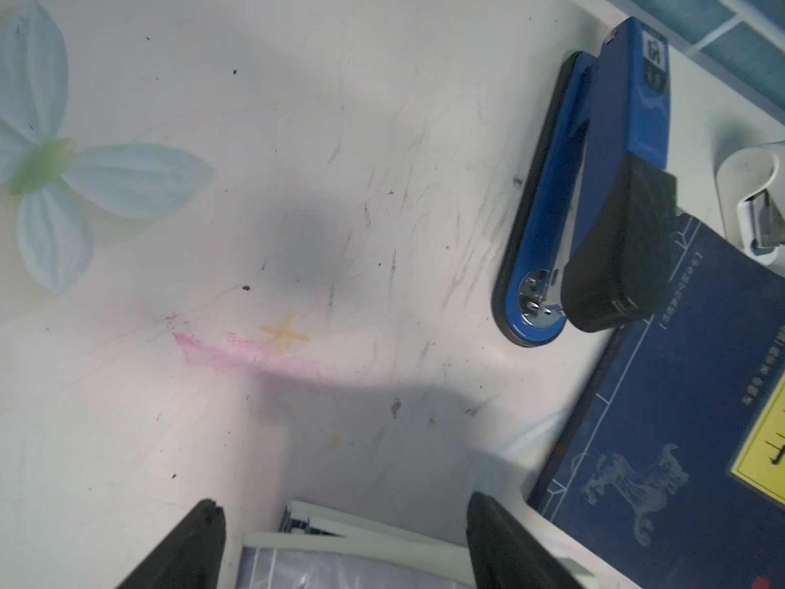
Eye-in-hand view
Query: Would you say the claw sits to the left of the book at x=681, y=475? Answer in JSON.
Result: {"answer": true}
Query: Which way should someone move the blue stapler so it appears centred left-to-right in the photo, with the camera unchanged? Answer in JSON.
Result: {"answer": "left"}
Query: Which way, up or down in the image, would the blue stapler have to slide to end up at the book? Answer in JSON.
Result: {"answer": "down"}
